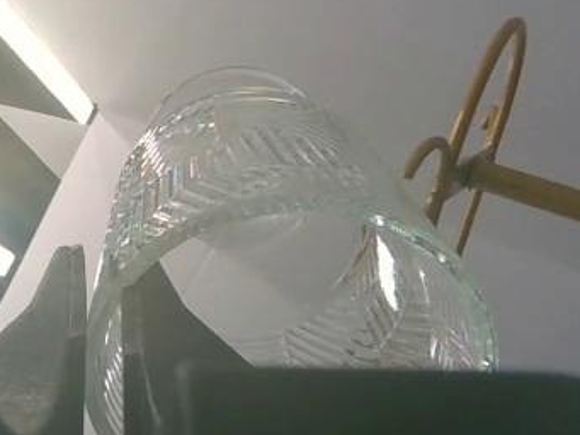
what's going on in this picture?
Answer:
a gripper is holding a clear patterned glass by its rim, with a curved yellowish metal hook or rack and a bright strip light behind it.
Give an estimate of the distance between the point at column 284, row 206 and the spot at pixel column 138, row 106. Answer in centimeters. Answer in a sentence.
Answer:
The direct distance between the point at column 284, row 206 and the spot at pixel column 138, row 106 works out to 99.5 cm.
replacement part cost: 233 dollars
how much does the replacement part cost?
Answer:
the replacement part costs 233 dollars.
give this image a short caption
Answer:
gripper holding a patterned glass
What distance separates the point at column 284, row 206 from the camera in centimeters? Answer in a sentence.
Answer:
From the lens, the point at column 284, row 206 is about 12.2 cm away.
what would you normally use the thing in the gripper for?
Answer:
holding drinks
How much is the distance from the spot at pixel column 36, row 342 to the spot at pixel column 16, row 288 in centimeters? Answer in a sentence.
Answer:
The distance of the spot at pixel column 36, row 342 from the spot at pixel column 16, row 288 is about 107.8 cm.
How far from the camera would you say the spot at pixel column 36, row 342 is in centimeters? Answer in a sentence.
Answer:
The estimated depth of the spot at pixel column 36, row 342 from the camera is 8.9 cm.
